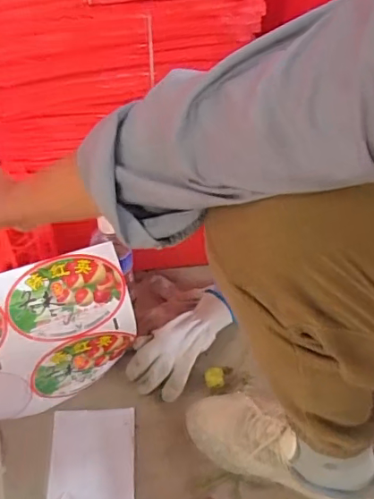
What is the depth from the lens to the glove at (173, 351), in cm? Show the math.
Edges: (217, 290), (141, 394)
True size across the view ≈ 20.5 cm
Size in the image = √((217 − 141)² + (394 − 290)²) = 129 px
Focal length ≈ 500 px
Depth = focal length × true size / size in the image = 500 × 20.5 / 129 = 79.5 cm
